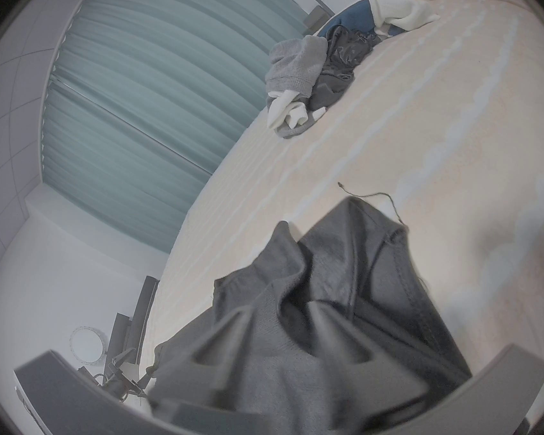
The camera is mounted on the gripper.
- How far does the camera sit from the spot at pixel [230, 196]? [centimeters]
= 45.4
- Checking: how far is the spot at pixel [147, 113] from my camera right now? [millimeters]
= 1163
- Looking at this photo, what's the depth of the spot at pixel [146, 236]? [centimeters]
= 207.3
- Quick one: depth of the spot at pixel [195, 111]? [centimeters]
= 124.2
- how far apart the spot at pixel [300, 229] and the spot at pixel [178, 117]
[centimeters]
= 166.1
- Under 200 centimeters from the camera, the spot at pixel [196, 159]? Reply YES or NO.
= YES
